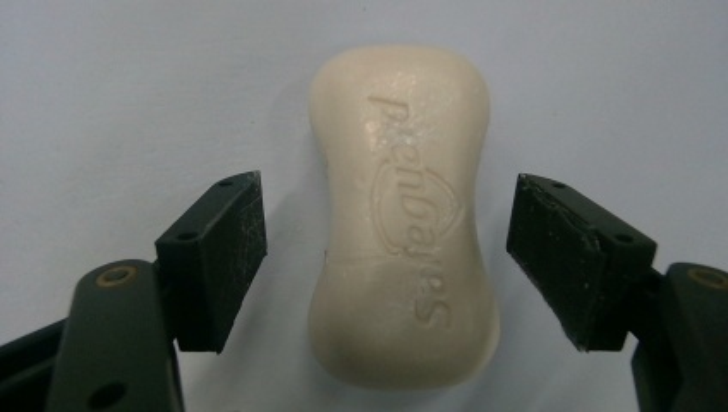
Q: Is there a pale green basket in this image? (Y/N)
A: N
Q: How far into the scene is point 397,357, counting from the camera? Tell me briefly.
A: Around 8.8 centimeters.
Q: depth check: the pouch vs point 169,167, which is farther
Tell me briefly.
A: I don't see any pouch in this image.
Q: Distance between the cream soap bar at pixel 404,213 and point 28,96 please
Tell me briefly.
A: I get 12.6 centimeters.
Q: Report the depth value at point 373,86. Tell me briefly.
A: Roughly 9.1 centimeters.
